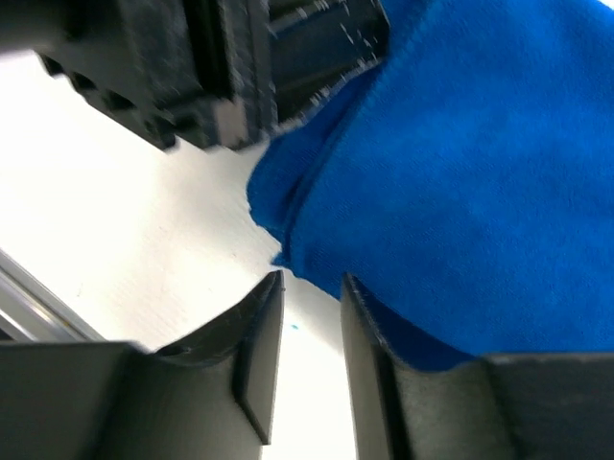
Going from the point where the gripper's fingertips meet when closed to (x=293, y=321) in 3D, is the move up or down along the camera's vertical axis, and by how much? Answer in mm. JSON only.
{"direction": "down", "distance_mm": 25}

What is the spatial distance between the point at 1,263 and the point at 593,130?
296mm

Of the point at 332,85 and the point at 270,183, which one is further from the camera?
the point at 270,183

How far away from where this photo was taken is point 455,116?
15.7 cm

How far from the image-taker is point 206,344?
0.077 metres

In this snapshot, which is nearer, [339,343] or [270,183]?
[270,183]

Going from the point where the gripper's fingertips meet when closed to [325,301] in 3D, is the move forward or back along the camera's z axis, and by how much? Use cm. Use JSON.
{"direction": "forward", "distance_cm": 3.7}

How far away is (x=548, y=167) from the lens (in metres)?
0.155

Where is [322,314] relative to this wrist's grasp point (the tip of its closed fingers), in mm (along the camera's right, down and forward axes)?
(5, 21, 39)

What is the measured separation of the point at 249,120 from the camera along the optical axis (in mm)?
81

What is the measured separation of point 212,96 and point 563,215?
0.493 ft

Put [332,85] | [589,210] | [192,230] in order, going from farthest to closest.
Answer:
[192,230], [589,210], [332,85]

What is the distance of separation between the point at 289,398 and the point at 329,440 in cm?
3.3

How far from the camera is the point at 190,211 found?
0.184 metres

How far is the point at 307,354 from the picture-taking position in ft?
0.639

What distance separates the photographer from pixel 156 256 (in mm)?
192

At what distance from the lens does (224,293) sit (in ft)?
0.630

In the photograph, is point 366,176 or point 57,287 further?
point 57,287

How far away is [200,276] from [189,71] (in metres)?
0.138

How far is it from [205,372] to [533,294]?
154 mm

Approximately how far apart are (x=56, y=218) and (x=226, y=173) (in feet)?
0.317

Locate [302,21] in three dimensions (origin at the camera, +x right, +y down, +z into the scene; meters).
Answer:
(-0.003, -0.058, 0.102)

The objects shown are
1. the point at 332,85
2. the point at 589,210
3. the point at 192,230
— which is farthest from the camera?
the point at 192,230

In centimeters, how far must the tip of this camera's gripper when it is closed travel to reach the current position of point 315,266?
2.5

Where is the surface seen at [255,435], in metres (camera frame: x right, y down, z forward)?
(-0.013, 0.043, 0.080)

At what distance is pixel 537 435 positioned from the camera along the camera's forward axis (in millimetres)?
29

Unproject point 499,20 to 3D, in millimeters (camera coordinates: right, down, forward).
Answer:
(72, -84, 145)
